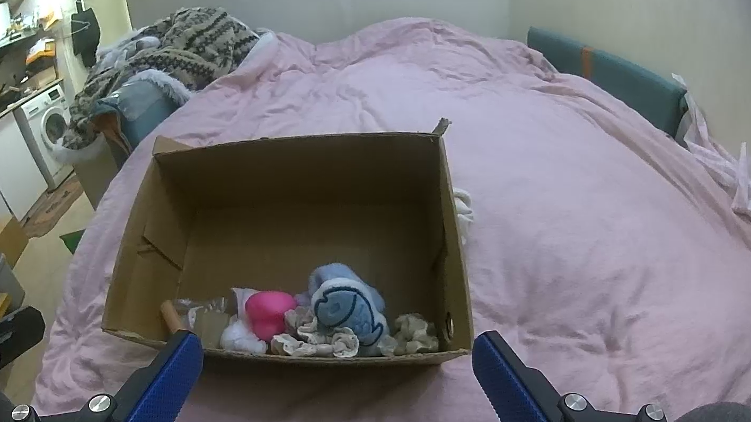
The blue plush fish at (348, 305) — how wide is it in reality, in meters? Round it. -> Approximately 0.05 m.
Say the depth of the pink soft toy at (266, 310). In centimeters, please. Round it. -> About 27 cm.
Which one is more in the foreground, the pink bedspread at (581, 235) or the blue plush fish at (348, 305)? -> The blue plush fish is nearer.
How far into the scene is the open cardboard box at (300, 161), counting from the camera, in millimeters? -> 302 mm, roughly.
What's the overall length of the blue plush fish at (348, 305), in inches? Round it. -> I make the blue plush fish at (348, 305) about 3 in.
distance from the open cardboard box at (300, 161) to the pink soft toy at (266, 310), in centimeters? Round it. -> Best guess: 14 cm.
